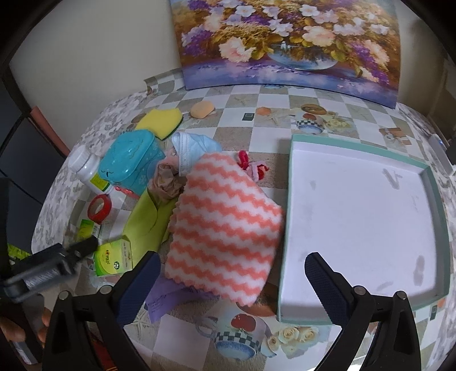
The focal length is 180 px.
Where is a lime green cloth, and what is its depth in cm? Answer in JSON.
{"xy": [145, 220], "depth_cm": 22.6}
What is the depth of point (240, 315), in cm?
16.0
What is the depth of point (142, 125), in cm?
31.3
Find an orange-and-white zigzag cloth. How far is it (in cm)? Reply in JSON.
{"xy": [225, 228], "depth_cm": 16.1}
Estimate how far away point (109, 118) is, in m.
0.47
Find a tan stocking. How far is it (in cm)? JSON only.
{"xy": [167, 182], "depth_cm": 22.0}
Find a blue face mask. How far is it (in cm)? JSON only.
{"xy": [193, 148], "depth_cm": 22.4}
